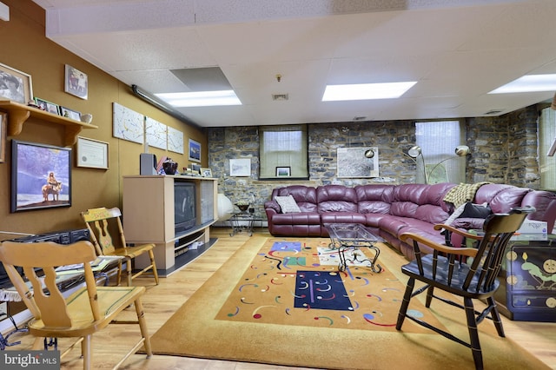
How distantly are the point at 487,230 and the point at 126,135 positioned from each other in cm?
352

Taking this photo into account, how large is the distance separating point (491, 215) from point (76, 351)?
100 inches

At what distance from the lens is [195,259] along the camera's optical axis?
290cm

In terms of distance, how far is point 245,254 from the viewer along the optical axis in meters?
3.11

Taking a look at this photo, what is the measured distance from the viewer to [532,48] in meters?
2.08

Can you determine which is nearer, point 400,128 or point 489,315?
point 489,315

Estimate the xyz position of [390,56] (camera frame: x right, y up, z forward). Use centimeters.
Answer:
(119, 135, 223)

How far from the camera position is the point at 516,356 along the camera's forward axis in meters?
1.26

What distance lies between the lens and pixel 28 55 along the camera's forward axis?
1.71 meters

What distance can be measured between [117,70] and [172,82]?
57cm

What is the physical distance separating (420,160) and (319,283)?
405cm

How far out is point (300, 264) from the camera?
8.71 ft

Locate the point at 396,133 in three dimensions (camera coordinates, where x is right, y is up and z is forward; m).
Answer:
(2.66, 1.16, 4.75)

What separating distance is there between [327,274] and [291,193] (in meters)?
2.50

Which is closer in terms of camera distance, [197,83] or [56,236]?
[56,236]

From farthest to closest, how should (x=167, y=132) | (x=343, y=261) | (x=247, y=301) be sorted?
1. (x=167, y=132)
2. (x=343, y=261)
3. (x=247, y=301)

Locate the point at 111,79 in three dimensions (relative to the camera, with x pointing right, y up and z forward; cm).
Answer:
(-199, 126, 253)

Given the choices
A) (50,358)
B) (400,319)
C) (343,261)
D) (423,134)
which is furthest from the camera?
(423,134)

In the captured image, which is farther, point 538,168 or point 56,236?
point 538,168

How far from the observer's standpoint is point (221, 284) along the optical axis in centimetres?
218

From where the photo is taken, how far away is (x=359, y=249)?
322cm

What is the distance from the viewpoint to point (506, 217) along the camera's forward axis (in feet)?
3.51

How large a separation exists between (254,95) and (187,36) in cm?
138
